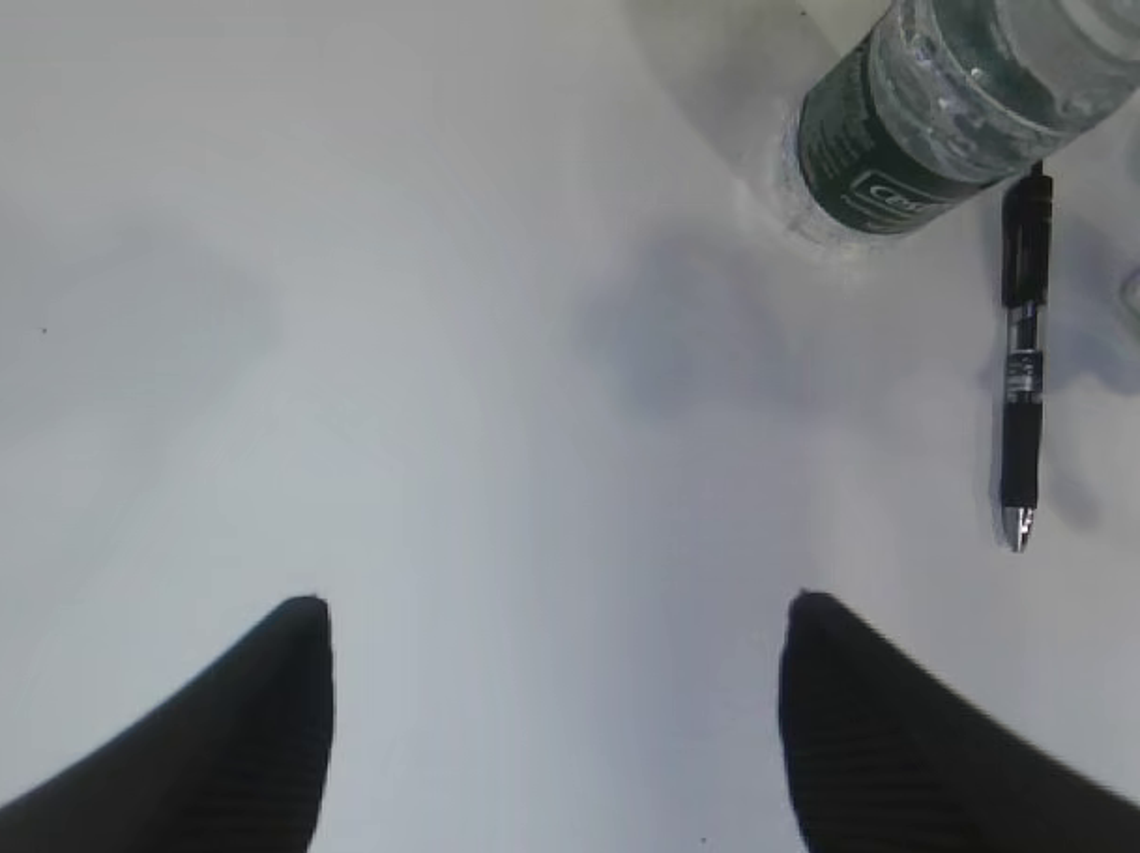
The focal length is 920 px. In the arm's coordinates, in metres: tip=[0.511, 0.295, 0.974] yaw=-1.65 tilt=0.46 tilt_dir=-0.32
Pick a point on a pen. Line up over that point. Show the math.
Pen: at (1030, 201)
Where the gripper would land: (482, 557)
Error right in the picture ≈ 0.199 m
Error up in the picture ≈ 0.131 m
Picture right, in the arm's axes = (cos(yaw), sin(yaw)) = (cos(-1.65), sin(-1.65)) = (-0.079, -0.997)
Picture up, in the arm's axes = (-sin(yaw), cos(yaw)) = (0.997, -0.079)
Move = error right · picture right + error up · picture up = 0.199 · (-0.079, -0.997) + 0.131 · (0.997, -0.079) = (0.115, -0.209) m
Goal = tip + move = (0.511, 0.295) + (0.115, -0.209) = (0.626, 0.086) m
Distance to move = √(0.115² + (-0.209)²) = 0.239 m
Already lined up (within 0.02 m)? 0.239 ≥ 0.02, so no
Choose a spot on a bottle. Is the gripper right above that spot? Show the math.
Bottle: at (959, 92)
Where the gripper would land: (482, 557)
Error right in the picture ≈ 0.114 m
Error up in the picture ≈ 0.124 m
Picture right, in the arm's axes = (cos(yaw), sin(yaw)) = (cos(-1.65), sin(-1.65)) = (-0.079, -0.997)
Picture up, in the arm's axes = (-sin(yaw), cos(yaw)) = (0.997, -0.079)
Move = error right · picture right + error up · picture up = 0.114 · (-0.079, -0.997) + 0.124 · (0.997, -0.079) = (0.115, -0.123) m
Goal = tip + move = (0.511, 0.295) + (0.115, -0.123) = (0.626, 0.172) m
Distance to move = √(0.115² + (-0.123)²) = 0.168 m
Lined up (within 0.02 m)? 0.168 ≥ 0.02, so no
